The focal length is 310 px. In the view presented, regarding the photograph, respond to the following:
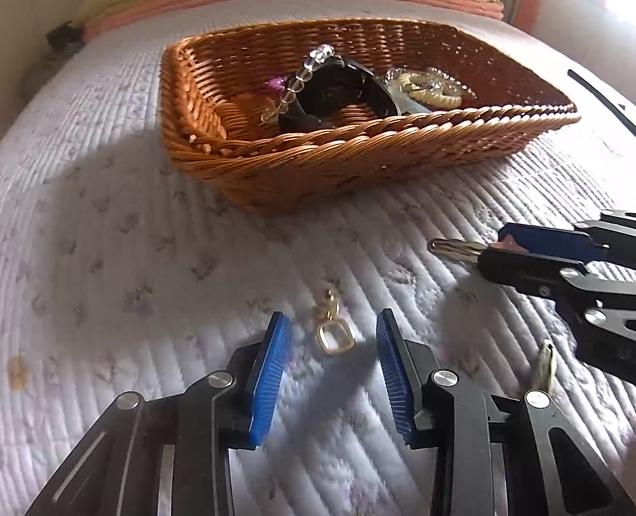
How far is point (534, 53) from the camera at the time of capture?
589 mm

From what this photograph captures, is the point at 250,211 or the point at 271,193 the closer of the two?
the point at 271,193

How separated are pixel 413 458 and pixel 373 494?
0.80 inches

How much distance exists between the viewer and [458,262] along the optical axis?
0.491ft

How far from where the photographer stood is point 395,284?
0.142 meters

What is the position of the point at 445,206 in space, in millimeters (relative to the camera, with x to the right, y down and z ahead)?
(75, -30, 173)

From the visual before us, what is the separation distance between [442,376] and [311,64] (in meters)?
0.158

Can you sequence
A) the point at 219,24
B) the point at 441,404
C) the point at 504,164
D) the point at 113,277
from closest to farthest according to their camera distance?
the point at 441,404 → the point at 113,277 → the point at 504,164 → the point at 219,24

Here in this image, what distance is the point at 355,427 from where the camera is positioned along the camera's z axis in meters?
0.105

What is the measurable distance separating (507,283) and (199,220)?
0.159m

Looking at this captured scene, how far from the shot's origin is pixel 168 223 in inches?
6.24

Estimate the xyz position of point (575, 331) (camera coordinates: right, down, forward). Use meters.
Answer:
(0.092, 0.028, 0.083)

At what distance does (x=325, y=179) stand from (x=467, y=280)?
85 millimetres

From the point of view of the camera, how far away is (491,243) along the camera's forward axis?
0.150 m

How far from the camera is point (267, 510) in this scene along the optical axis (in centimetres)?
8.4

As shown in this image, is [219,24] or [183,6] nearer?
[219,24]

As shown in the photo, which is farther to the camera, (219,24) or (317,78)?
(219,24)

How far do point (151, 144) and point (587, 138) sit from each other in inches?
18.90

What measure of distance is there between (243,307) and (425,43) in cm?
30.5

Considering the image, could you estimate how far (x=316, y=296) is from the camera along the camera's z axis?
13.8 cm

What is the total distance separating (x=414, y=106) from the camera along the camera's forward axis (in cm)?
19.2

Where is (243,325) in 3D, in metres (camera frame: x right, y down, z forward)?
(-0.031, 0.029, 0.128)

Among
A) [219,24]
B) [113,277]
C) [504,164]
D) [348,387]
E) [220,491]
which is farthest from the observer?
[219,24]
